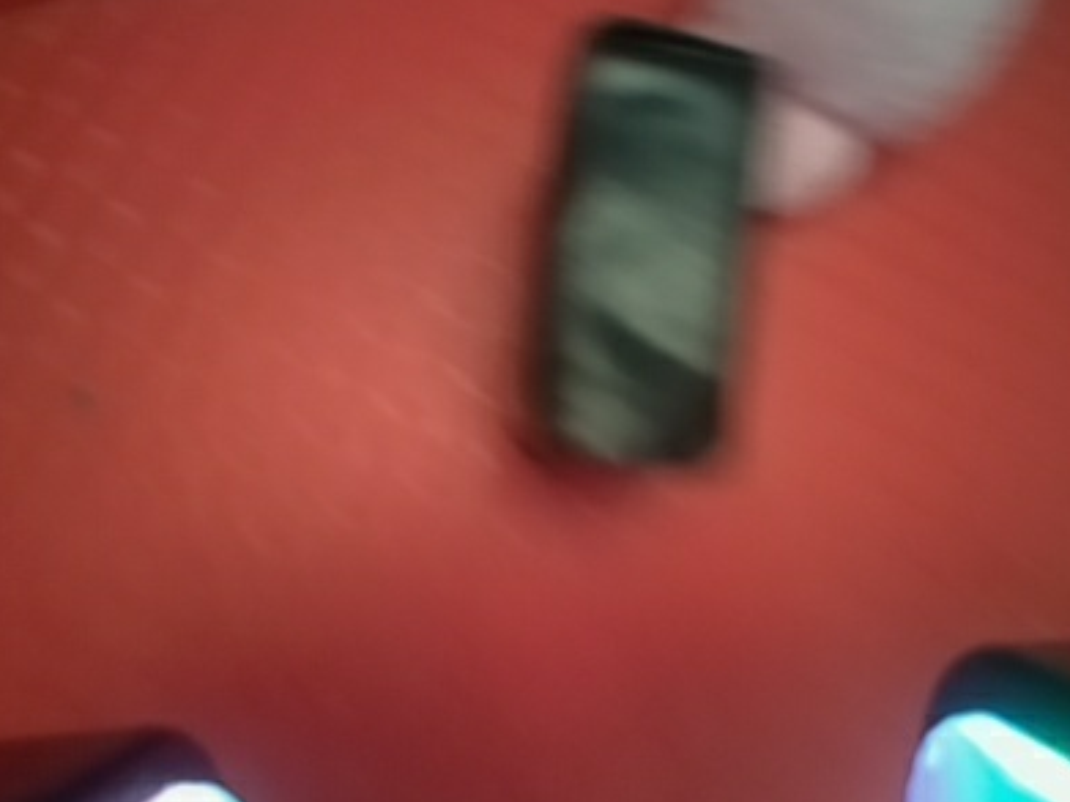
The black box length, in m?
0.046
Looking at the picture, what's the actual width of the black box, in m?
0.020
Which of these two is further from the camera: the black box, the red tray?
red tray
